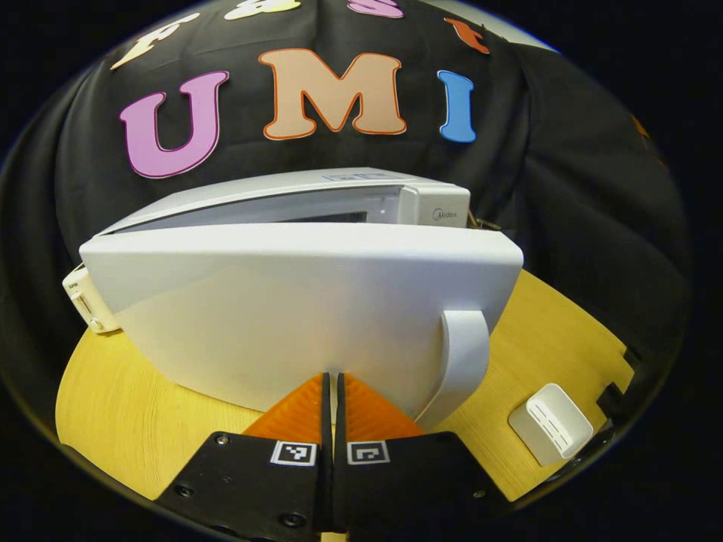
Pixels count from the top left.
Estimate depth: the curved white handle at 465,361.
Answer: About 10.4 centimetres.
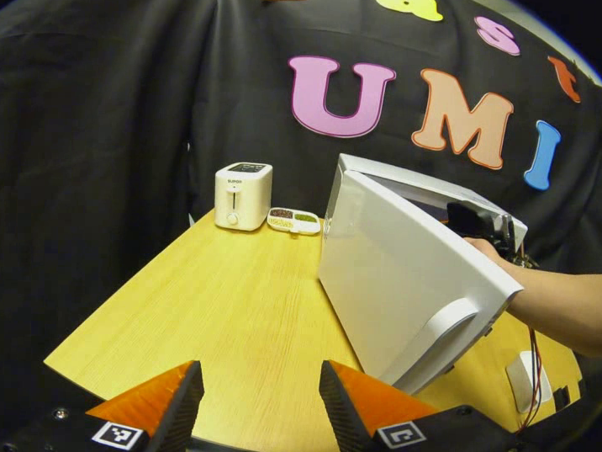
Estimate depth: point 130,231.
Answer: About 59.2 centimetres.
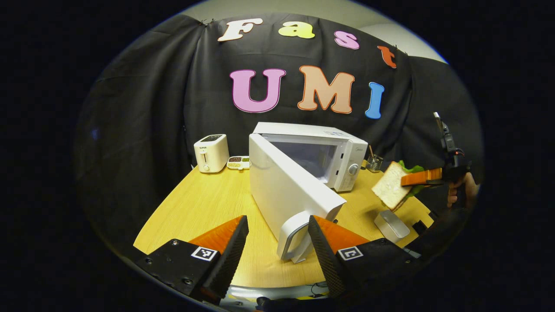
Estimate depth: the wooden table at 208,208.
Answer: About 37.6 centimetres.
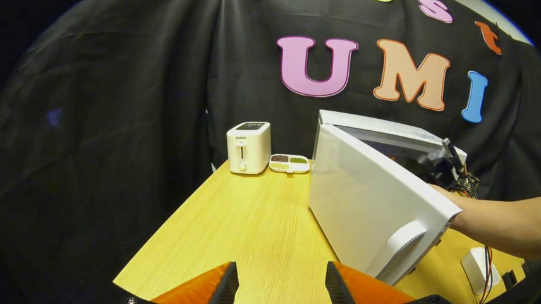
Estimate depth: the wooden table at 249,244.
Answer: About 35.6 centimetres.
